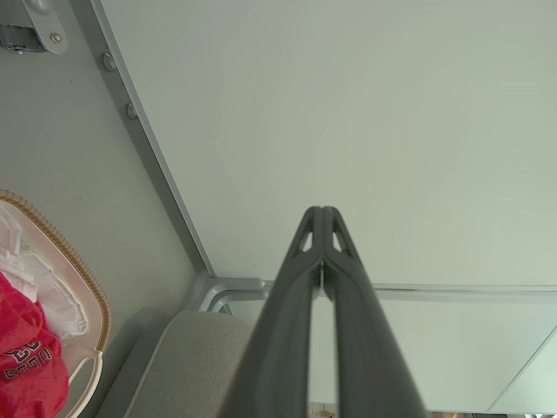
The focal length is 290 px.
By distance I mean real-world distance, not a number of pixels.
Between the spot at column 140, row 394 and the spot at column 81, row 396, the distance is 7.7 in.
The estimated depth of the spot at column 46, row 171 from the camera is 20.2 in.
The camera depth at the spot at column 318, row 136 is 22.9 in.
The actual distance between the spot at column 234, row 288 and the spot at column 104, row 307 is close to 20.6 in.
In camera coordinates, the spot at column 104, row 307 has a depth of 17.9 in.
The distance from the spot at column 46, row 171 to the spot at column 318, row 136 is 19.2 in.
